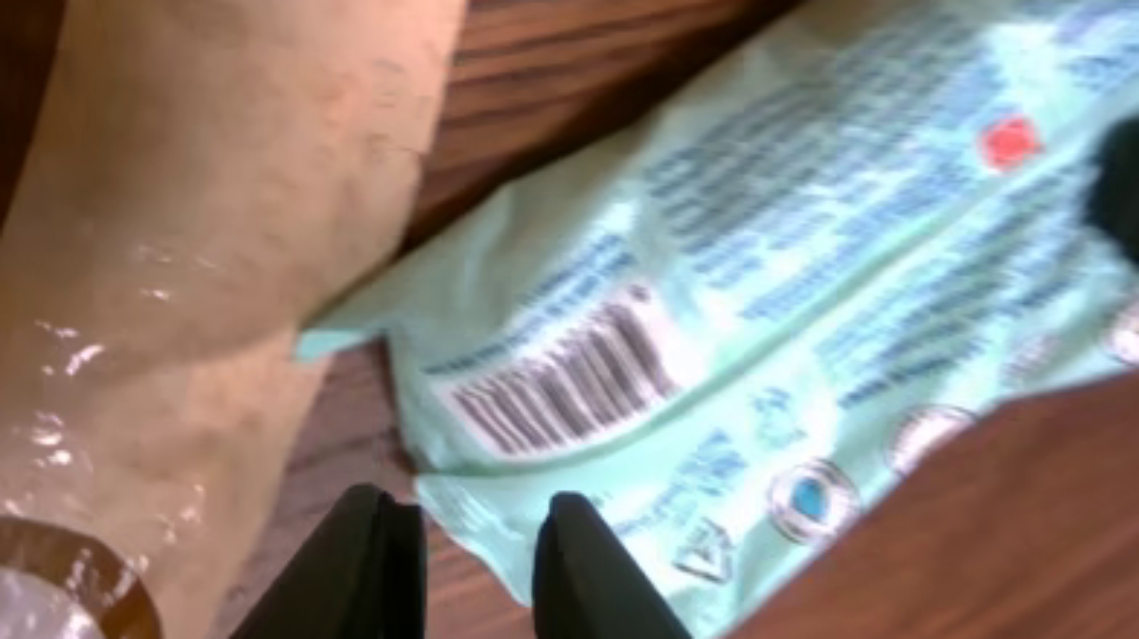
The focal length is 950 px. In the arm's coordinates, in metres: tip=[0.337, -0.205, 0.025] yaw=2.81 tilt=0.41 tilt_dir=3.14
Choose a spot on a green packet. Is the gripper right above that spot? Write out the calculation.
Green packet: pixel (739, 306)
Where the gripper would land: (380, 408)
Offset right in the picture ≈ 0.037 m
Offset up in the picture ≈ 0.017 m
Picture right, in the arm's axes = (cos(yaw), sin(yaw)) = (cos(2.81), sin(2.81)) = (-0.946, 0.326)
Picture up, in the arm's axes = (-sin(yaw), cos(yaw)) = (-0.326, -0.946)
Move = offset right × picture right + offset up × picture up = 0.037 × (-0.946, 0.326) + 0.017 × (-0.326, -0.946) = (-0.041, -0.004) m
Goal = tip + move = (0.337, -0.205) + (-0.041, -0.004) = (0.296, -0.209) m
Length of the move = √((-0.041)² + (-0.004)²) = 0.041 m
Lined up (within 0.02 m)? 0.041 ≥ 0.02, so no
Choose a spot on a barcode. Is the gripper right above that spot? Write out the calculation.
Barcode: pixel (585, 390)
Where the gripper would land: (380, 408)
Offset right in the picture ≈ 0.020 m
Offset up in the picture ≈ 0.006 m
Picture right, in the arm's axes = (cos(yaw), sin(yaw)) = (cos(2.81), sin(2.81)) = (-0.946, 0.326)
Picture up, in the arm's axes = (-sin(yaw), cos(yaw)) = (-0.326, -0.946)
Move = offset right × picture right + offset up × picture up = 0.020 × (-0.946, 0.326) + 0.006 × (-0.326, -0.946) = (-0.021, 0.001) m
Goal = tip + move = (0.337, -0.205) + (-0.021, 0.001) = (0.316, -0.204) m
Length of the move = √((-0.021)² + 0.001²) = 0.021 m
Lined up (within 0.02 m)? 0.021 ≥ 0.02, so no
